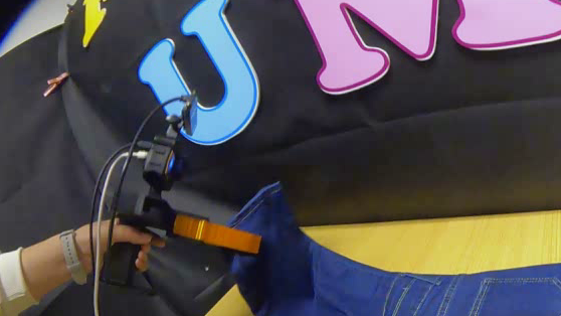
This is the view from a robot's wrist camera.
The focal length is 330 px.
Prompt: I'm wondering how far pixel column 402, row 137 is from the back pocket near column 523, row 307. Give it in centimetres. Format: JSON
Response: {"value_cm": 30.9}

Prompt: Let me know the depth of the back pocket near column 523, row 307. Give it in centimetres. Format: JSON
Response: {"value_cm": 23.7}

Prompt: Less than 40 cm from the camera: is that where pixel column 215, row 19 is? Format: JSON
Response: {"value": false}

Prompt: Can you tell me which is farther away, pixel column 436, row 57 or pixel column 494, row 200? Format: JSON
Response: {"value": "pixel column 494, row 200"}

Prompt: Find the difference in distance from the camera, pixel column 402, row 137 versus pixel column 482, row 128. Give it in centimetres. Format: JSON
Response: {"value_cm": 7.8}

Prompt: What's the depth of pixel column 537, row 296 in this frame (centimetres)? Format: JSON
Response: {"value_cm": 23.8}

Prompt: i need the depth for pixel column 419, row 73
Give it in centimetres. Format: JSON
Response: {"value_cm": 37.4}

